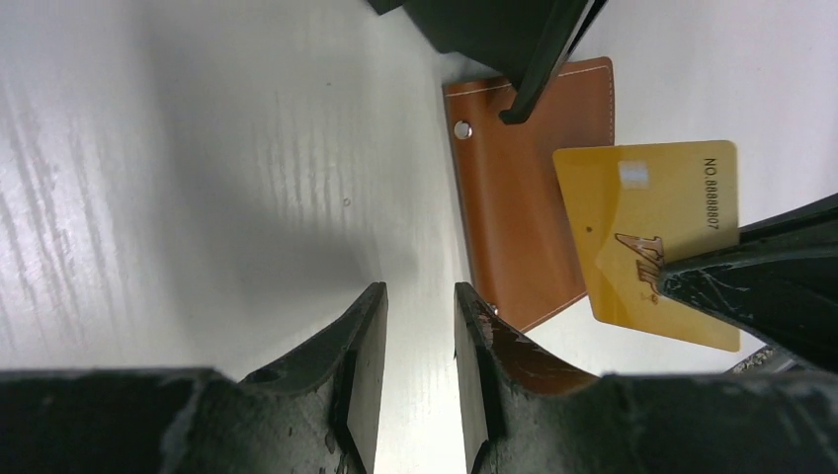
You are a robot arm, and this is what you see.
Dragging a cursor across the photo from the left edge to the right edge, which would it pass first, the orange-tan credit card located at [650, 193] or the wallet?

the wallet

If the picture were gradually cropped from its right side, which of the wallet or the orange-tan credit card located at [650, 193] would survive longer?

the wallet

